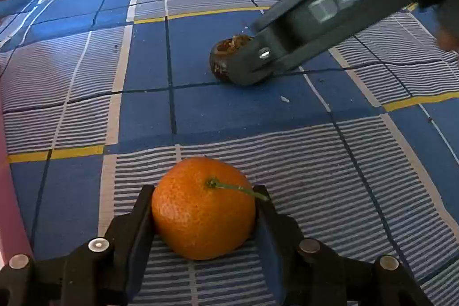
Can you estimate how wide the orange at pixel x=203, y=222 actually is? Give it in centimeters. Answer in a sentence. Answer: Measured across, the orange at pixel x=203, y=222 comes to 3.7 centimetres.
